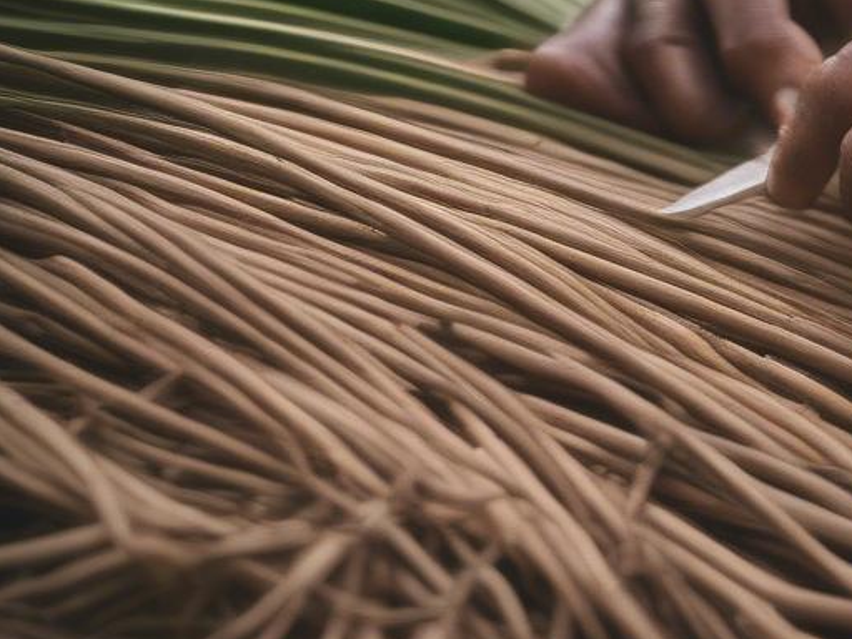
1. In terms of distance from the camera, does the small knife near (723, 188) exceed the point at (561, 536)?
Yes
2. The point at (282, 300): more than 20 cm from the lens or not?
Yes
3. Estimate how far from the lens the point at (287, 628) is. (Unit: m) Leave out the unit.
0.412
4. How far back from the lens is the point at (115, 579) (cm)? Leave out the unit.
41.5
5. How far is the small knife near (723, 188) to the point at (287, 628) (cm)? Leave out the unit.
15.2
